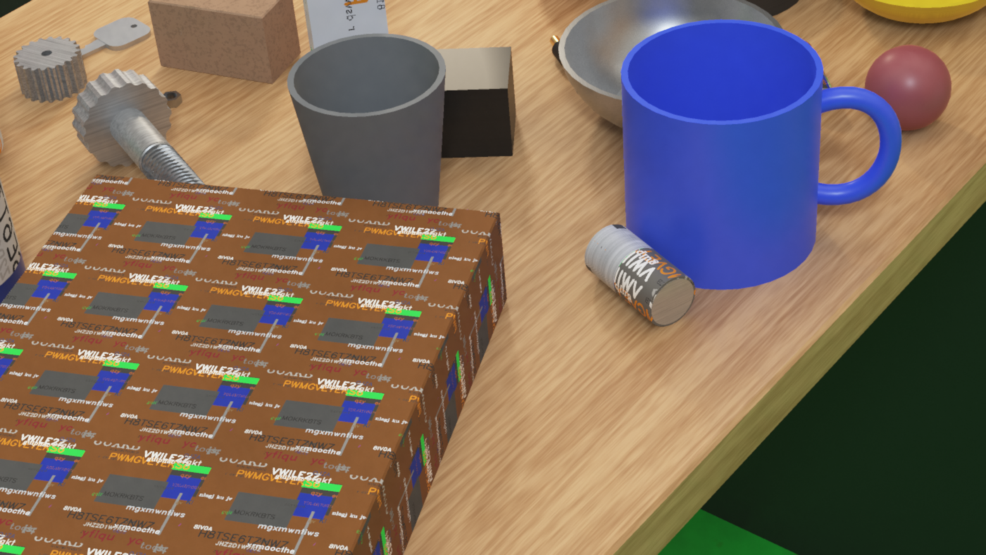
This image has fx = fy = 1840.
Could you estimate how far the spot at pixel (x=203, y=219) is from the camera? Give it in centimetres. Tell me briefly. Answer: Around 82.9 centimeters.
If I'm looking through this camera, how far away is the battery at (x=639, y=275)? Give it in centimetres. Answer in a sentence. Answer: The depth is 81.7 centimeters.
What's the depth of the bolt at (x=129, y=126) in this frame? Give it in centimetres. Answer in a sentence. Answer: It's about 92.8 centimeters away.
Taking depth into account, what's the distance between the spot at pixel (x=203, y=219) and the cube at (x=478, y=103)? Give it in centimetres. Tell me briefly. Answer: Straight line: 16.7 centimeters.
Answer this for the image: the spot at pixel (x=837, y=75) closer to the camera than the spot at pixel (x=170, y=384)? Answer: No.
Calculate the distance from the box at (x=227, y=36) to the battery at (x=639, y=275). Give it in centimetres. Tell me briefly. Answer: Close to 31.1 centimeters.
